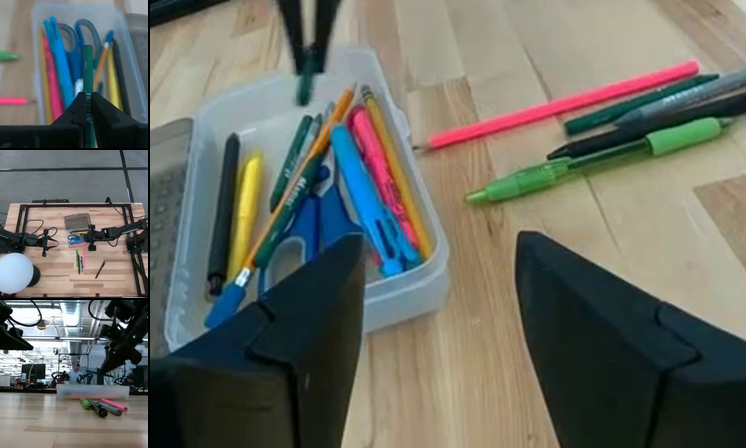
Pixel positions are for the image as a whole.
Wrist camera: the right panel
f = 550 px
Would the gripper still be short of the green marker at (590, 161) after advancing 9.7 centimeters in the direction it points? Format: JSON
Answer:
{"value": true}
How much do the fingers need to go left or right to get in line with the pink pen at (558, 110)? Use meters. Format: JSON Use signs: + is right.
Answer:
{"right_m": 0.087}
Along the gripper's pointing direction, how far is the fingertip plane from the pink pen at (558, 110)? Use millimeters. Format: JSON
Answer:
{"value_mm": 220}
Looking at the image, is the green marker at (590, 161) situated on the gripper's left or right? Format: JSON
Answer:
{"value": "right"}
